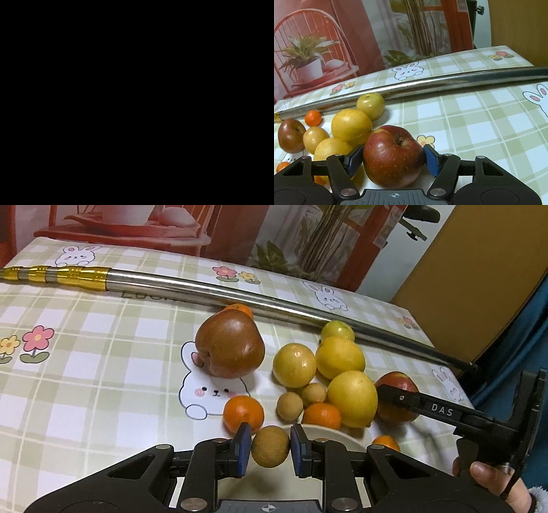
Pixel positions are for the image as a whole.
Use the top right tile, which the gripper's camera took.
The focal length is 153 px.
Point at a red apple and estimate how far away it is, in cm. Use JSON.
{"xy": [393, 157], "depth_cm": 11.3}
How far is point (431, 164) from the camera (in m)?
0.11
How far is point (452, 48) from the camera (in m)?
0.55
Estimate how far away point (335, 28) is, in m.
0.50
